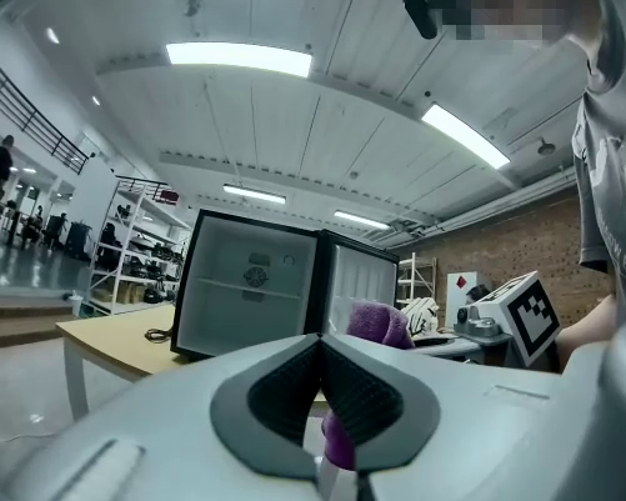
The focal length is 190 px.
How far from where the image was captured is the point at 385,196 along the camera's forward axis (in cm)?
330.4

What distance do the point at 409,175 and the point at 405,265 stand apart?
80.08 inches

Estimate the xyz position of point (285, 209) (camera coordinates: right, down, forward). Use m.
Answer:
(-0.631, -0.941, 4.219)

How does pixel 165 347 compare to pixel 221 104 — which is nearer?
pixel 165 347

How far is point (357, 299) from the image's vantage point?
24.49 inches

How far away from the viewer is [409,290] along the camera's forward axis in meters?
3.759

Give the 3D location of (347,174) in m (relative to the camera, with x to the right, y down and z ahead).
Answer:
(0.555, -1.222, 2.850)

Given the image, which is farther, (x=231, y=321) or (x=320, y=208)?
(x=320, y=208)

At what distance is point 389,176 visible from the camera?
106.17 inches

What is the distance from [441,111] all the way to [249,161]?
2760mm

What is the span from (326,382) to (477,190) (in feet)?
12.056

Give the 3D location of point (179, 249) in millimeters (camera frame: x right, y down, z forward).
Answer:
(-3136, -15, 3928)

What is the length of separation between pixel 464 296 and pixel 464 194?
5.600ft

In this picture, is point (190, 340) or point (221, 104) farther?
point (221, 104)

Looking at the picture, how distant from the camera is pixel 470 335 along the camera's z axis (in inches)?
5.86

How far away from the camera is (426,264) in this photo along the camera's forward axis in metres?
3.742

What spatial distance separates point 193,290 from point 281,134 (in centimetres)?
231.8

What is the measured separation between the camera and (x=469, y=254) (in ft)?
9.346

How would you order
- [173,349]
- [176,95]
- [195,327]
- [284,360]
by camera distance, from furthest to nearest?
[176,95], [195,327], [173,349], [284,360]

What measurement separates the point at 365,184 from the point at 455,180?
1.451m

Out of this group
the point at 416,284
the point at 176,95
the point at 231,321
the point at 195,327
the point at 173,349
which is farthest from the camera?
the point at 416,284

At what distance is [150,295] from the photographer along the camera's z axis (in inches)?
116.43

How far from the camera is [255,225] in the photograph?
0.577 meters
